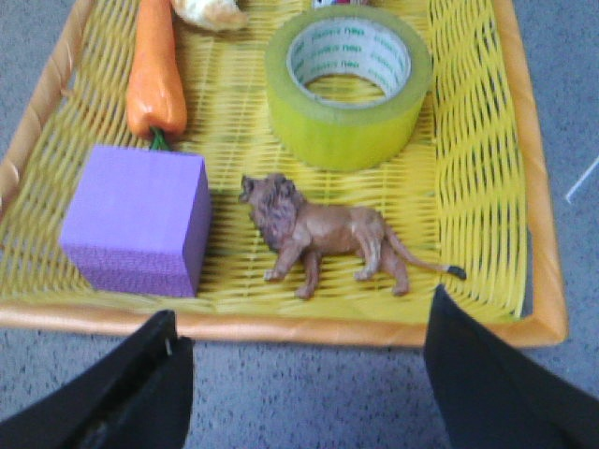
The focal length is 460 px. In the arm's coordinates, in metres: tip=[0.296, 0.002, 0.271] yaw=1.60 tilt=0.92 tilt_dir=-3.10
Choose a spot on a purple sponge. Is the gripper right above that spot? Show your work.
Purple sponge: pixel (134, 236)
Where the gripper would land: (312, 428)
Error right in the picture: about -0.085 m
Error up in the picture: about 0.078 m
Picture right, in the arm's axes = (cos(yaw), sin(yaw)) = (cos(1.60), sin(1.60)) = (-0.029, 1.000)
Picture up, in the arm's axes = (-sin(yaw), cos(yaw)) = (-1.000, -0.029)
Move = error right * picture right + error up * picture up = -0.085 * (-0.029, 1.000) + 0.078 * (-1.000, -0.029) = (-0.076, -0.087) m
Target = tip + move = (0.296, 0.002) + (-0.076, -0.087) = (0.220, -0.085) m
Length of the move = sqrt((-0.076)^2 + (-0.087)^2) = 0.116 m
Lined up (within 0.02 m)? 0.116 >= 0.02, so no
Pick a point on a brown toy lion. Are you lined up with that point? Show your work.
Brown toy lion: pixel (298, 228)
Where the gripper would land: (312, 428)
Error right in the picture: about -0.005 m
Error up in the picture: about 0.097 m
Picture right, in the arm's axes = (cos(yaw), sin(yaw)) = (cos(1.60), sin(1.60)) = (-0.029, 1.000)
Picture up, in the arm's axes = (-sin(yaw), cos(yaw)) = (-1.000, -0.029)
Move = error right * picture right + error up * picture up = -0.005 * (-0.029, 1.000) + 0.097 * (-1.000, -0.029) = (-0.097, -0.008) m
Target = tip + move = (0.296, 0.002) + (-0.097, -0.008) = (0.199, -0.006) m
Length of the move = sqrt((-0.097)^2 + (-0.008)^2) = 0.097 m
Lined up (within 0.02 m)? 0.097 >= 0.02, so no
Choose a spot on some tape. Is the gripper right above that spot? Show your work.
Tape: pixel (343, 39)
Where the gripper would land: (312, 428)
Error right in the picture: about 0.030 m
Error up in the picture: about 0.254 m
Picture right, in the arm's axes = (cos(yaw), sin(yaw)) = (cos(1.60), sin(1.60)) = (-0.029, 1.000)
Picture up, in the arm's axes = (-sin(yaw), cos(yaw)) = (-1.000, -0.029)
Move = error right * picture right + error up * picture up = 0.030 * (-0.029, 1.000) + 0.254 * (-1.000, -0.029) = (-0.255, 0.023) m
Target = tip + move = (0.296, 0.002) + (-0.255, 0.023) = (0.041, 0.025) m
Length of the move = sqrt((-0.255)^2 + 0.023^2) = 0.256 m
Lined up (within 0.02 m)? 0.256 >= 0.02, so no
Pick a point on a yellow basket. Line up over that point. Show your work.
Yellow basket: pixel (462, 194)
Where the gripper would land: (312, 428)
Error right in the picture: about 0.099 m
Error up in the picture: about 0.130 m
Picture right, in the arm's axes = (cos(yaw), sin(yaw)) = (cos(1.60), sin(1.60)) = (-0.029, 1.000)
Picture up, in the arm's axes = (-sin(yaw), cos(yaw)) = (-1.000, -0.029)
Move = error right * picture right + error up * picture up = 0.099 * (-0.029, 1.000) + 0.130 * (-1.000, -0.029) = (-0.133, 0.095) m
Target = tip + move = (0.296, 0.002) + (-0.133, 0.095) = (0.163, 0.097) m
Length of the move = sqrt((-0.133)^2 + 0.095^2) = 0.163 m
Lined up already (within 0.02 m)? 0.163 >= 0.02, so no
